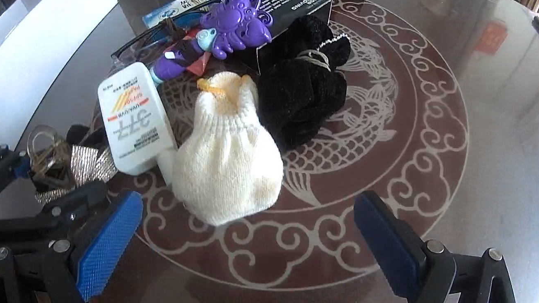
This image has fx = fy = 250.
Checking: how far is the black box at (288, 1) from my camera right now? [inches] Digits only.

9.2

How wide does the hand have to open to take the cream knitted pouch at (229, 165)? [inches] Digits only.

2.3

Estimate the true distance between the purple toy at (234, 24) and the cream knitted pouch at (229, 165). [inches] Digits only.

4.4

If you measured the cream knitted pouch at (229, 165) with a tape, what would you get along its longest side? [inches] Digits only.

3.4

